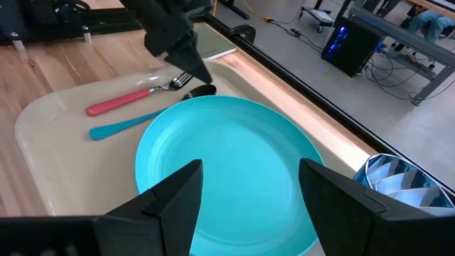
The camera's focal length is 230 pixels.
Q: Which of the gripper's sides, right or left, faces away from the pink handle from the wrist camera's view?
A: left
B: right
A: B
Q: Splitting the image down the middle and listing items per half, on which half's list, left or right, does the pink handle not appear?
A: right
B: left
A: A
